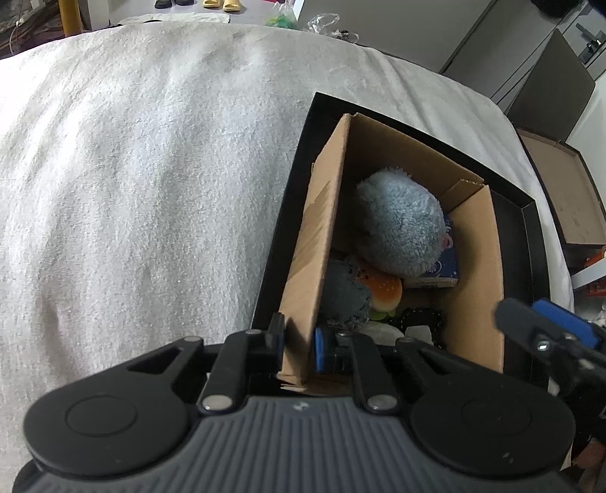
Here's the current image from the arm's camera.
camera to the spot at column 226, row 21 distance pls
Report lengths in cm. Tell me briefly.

The spot at column 226, row 21 sits about 109.1 cm away.

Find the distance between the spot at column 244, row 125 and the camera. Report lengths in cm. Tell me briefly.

Around 29.6 cm.

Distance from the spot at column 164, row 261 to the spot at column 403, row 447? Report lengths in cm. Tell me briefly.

roughly 22.0 cm

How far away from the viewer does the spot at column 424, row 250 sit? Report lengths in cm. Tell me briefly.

18.3 cm from the camera.

